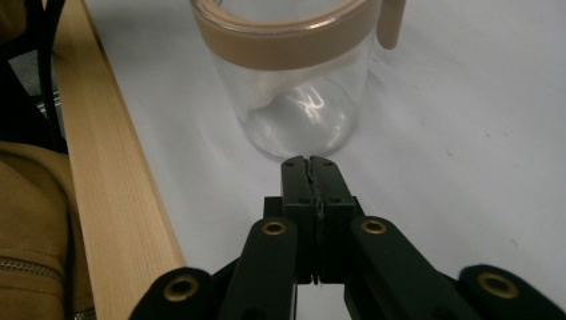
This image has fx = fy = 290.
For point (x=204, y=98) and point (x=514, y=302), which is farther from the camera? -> point (x=204, y=98)
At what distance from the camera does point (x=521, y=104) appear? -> about 7.1 inches
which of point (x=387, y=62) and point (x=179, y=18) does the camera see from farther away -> point (x=179, y=18)
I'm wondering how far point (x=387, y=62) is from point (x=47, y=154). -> about 11.1 inches
